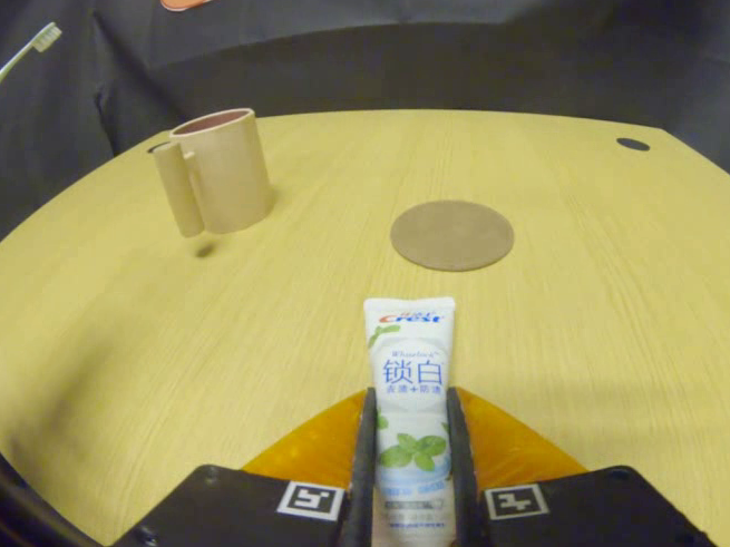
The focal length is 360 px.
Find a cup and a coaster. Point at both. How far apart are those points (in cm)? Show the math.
Cup: at (225, 169), depth ≈ 23.4 cm
Coaster: at (451, 235), depth ≈ 26.1 cm
Offset in the image plane ≈ 17.7 cm
Depth offset = 26.1 - 23.4 = 2.7 cm
Distance = √(offset in the image plane² + depth offset²) = √(17.7² + 2.7²) = 17.9 cm
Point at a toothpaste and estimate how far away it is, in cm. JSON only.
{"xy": [409, 387], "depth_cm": 12.9}
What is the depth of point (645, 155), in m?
0.42
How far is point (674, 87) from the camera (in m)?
0.44
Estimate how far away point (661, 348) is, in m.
0.16
